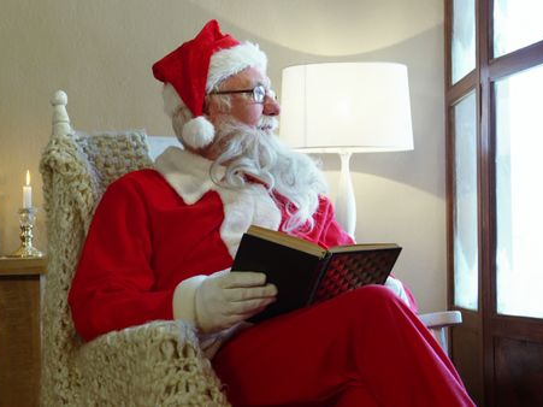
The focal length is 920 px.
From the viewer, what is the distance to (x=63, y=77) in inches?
106

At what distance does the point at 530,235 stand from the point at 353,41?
87cm

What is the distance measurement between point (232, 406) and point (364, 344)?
0.84 ft

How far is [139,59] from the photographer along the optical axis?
274cm

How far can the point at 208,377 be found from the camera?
52.3 inches

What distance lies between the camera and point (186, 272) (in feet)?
5.55

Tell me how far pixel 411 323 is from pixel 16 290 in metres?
1.10

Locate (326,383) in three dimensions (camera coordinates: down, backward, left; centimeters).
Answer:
(26, -134, -8)

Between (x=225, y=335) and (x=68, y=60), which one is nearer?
(x=225, y=335)

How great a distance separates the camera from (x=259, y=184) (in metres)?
1.80

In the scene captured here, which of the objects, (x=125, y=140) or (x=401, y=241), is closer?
(x=125, y=140)

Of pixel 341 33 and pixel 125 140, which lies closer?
pixel 125 140

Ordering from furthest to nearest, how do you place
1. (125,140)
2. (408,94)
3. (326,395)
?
(408,94), (125,140), (326,395)

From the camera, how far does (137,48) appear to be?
2.74m

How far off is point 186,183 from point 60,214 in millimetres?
245

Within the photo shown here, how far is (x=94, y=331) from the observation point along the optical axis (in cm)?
156

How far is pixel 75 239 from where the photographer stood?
68.4 inches

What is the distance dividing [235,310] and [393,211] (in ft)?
4.96

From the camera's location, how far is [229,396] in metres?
1.44

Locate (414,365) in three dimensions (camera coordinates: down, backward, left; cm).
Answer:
(22, -126, -20)

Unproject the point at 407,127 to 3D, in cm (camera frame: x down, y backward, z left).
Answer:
(-21, -255, -37)

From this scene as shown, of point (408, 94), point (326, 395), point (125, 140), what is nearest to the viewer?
point (326, 395)

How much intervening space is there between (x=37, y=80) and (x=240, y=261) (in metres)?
1.52
